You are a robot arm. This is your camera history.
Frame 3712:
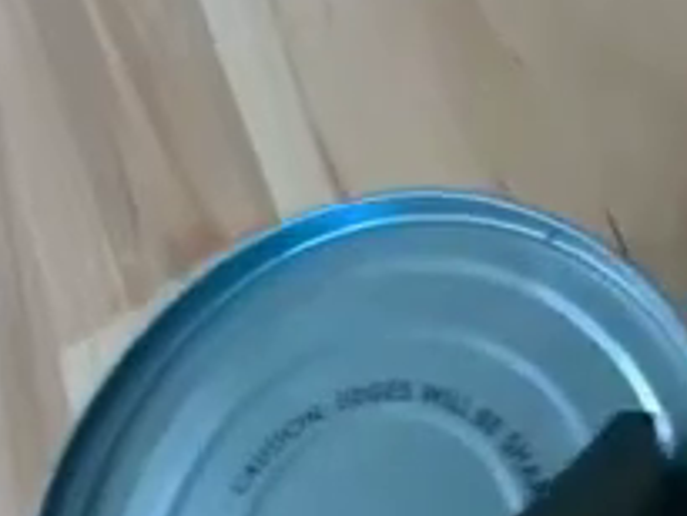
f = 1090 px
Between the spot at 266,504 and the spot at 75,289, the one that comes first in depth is the spot at 266,504.
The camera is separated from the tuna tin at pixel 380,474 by 0.109 m.
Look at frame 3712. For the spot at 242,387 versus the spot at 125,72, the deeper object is the spot at 125,72.
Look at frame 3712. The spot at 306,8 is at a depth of 0.177 m.
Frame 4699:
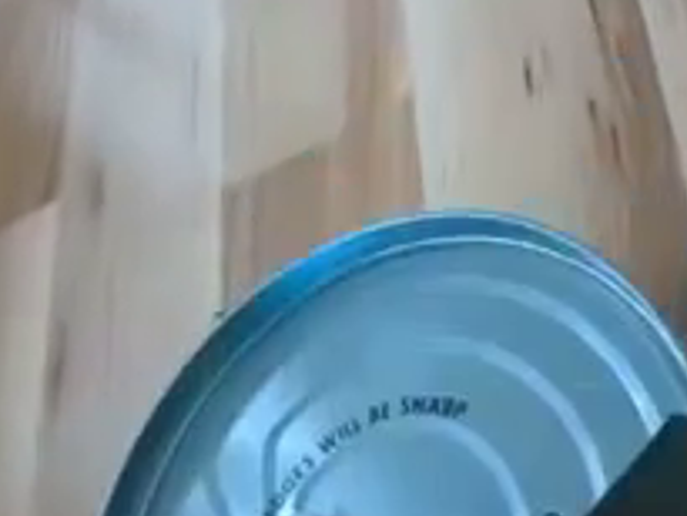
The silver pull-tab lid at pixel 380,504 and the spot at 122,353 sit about 0.102 m from each other.
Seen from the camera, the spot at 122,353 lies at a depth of 0.216 m.
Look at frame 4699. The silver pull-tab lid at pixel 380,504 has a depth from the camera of 0.124 m.
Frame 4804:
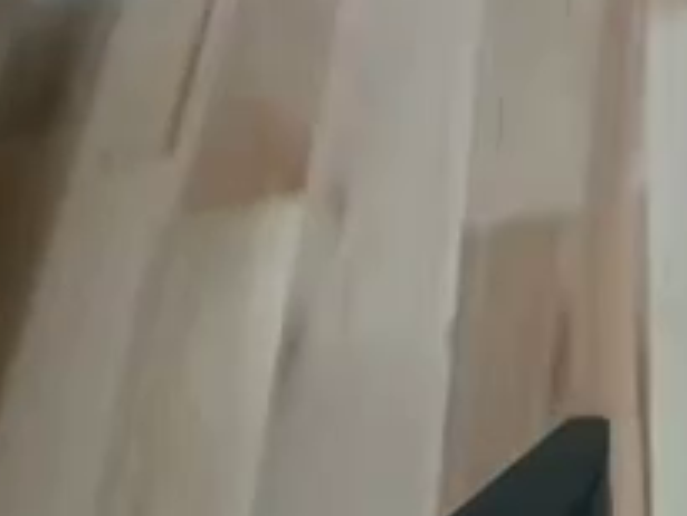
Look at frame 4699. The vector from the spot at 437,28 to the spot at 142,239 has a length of 0.071 m.
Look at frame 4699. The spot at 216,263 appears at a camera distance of 0.210 m.
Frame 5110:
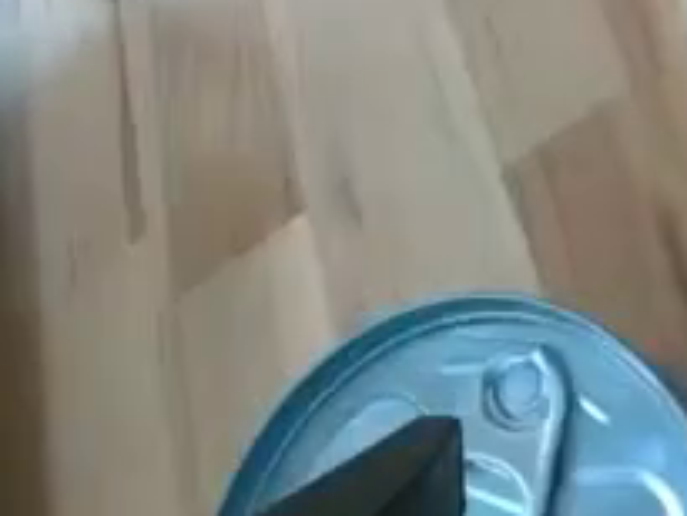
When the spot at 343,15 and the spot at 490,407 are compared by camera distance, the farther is the spot at 343,15.
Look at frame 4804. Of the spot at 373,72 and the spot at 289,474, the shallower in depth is the spot at 289,474.
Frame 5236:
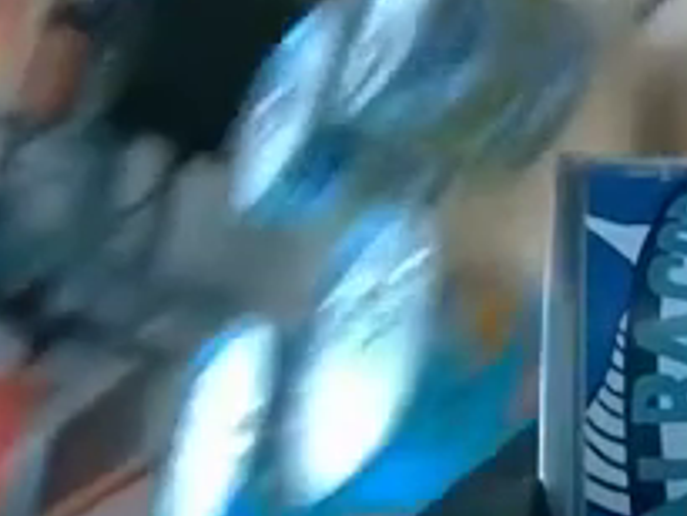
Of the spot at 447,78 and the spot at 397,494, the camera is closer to the spot at 397,494.
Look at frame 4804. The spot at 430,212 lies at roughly 0.251 m from the camera.
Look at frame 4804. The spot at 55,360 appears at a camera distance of 0.292 m.
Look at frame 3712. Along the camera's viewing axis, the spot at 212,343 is 0.122 m out.
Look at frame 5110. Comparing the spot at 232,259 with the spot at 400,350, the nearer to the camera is the spot at 400,350.
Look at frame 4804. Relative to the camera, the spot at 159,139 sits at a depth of 0.316 m.
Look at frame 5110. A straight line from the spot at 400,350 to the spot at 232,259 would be 0.098 m long.
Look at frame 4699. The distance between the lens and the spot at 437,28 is 0.200 m.
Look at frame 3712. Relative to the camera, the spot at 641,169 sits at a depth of 0.138 m.
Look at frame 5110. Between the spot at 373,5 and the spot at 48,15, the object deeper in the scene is the spot at 48,15.
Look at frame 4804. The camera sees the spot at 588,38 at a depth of 0.253 m.
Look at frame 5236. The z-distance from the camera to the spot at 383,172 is 0.404 m.
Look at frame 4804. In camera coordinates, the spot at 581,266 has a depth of 0.222 m.
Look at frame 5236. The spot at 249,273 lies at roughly 3.796 m from the camera.
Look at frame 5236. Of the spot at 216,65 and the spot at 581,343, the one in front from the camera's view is the spot at 581,343.
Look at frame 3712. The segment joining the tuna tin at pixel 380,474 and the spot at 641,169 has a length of 0.056 m.
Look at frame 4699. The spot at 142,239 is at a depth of 0.226 m.
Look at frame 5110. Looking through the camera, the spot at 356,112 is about 0.232 m away.
